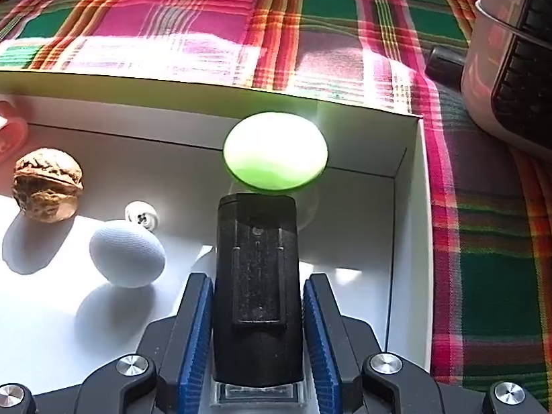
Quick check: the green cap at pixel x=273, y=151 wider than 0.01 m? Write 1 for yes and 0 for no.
1
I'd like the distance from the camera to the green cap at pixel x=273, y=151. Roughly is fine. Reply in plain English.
The green cap at pixel x=273, y=151 sits 13 cm from the camera.
